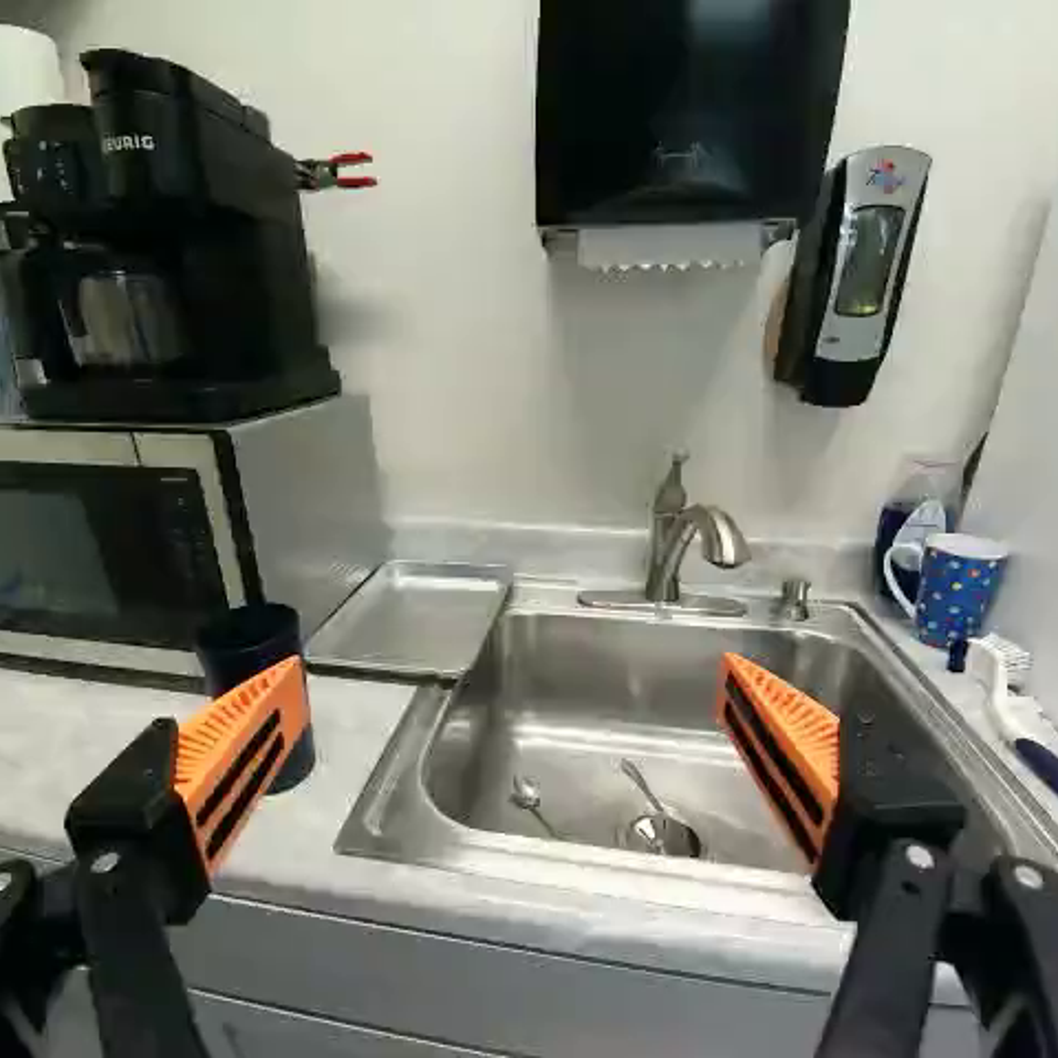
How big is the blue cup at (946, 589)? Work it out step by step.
True size ~ 15.0 cm
Edges: (946, 534), (946, 646)
Apparent size = 646 - 534 = 112 px
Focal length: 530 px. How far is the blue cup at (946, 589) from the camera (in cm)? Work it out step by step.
Distance = focal length * true size / apparent size = 530 * 15.0 / 112 = 71.0 cm
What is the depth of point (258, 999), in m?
0.49
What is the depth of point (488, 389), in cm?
84.9
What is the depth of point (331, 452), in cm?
72.2
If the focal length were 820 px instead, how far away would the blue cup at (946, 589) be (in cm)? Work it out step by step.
Distance = focal length * true size / apparent size = 820 * 15.0 / 112 = 109.8 cm
